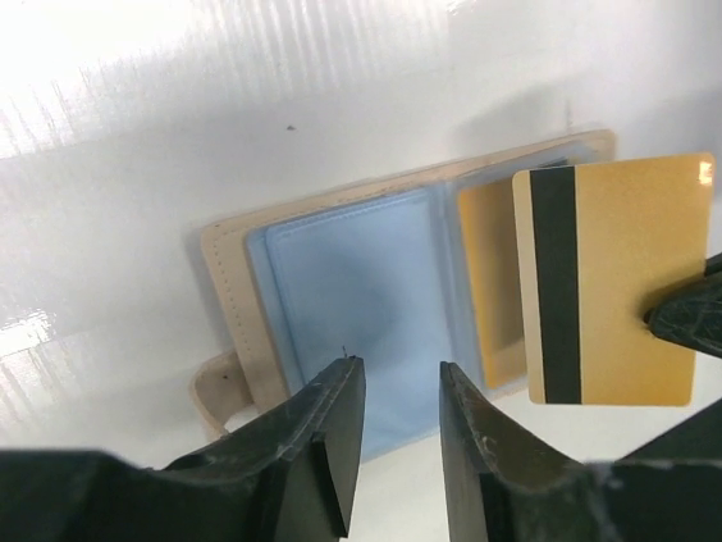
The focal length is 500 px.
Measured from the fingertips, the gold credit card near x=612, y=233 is 7.4 centimetres away.
